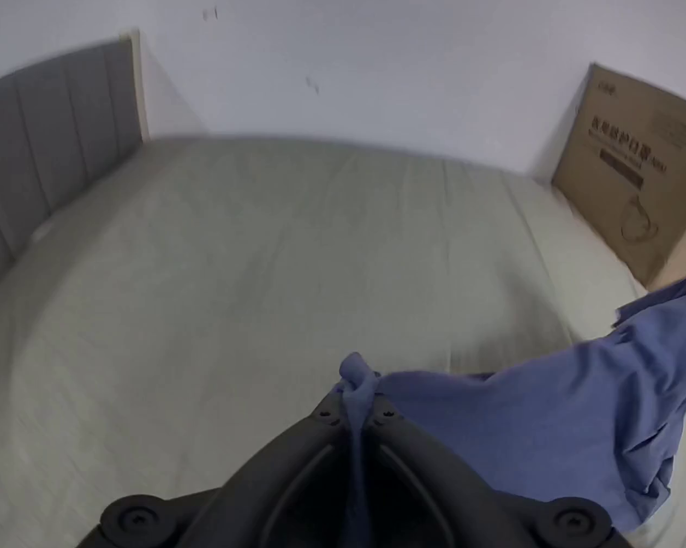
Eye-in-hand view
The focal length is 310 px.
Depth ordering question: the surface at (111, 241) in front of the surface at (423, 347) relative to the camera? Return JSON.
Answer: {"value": false}
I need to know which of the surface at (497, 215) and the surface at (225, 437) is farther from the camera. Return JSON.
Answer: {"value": "surface at (497, 215)"}
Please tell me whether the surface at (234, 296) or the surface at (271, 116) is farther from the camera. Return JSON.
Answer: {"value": "surface at (271, 116)"}
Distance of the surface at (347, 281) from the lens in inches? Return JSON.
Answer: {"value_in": 18.1}
